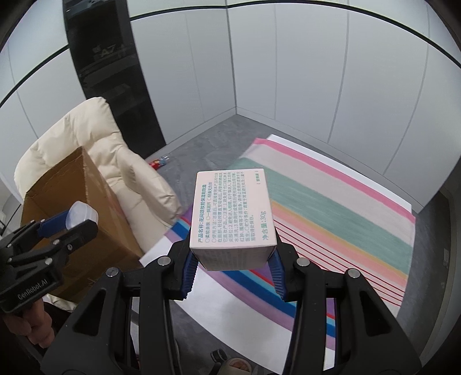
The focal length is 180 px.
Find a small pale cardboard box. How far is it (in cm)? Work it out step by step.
Pixel: (232, 231)
Edges: (191, 222), (272, 217)
Size in pixels = √((272 − 191)² + (222 − 217)²) = 81 px
Actual size ≈ 4.1 cm
Distance from the camera = focal length × actual size / size in pixels = 180 × 4.1 / 81 = 9.1 cm
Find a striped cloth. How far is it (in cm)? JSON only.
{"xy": [341, 220], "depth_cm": 34.3}
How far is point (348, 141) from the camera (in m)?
0.956
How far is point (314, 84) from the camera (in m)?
0.905
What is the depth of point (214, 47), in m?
1.046
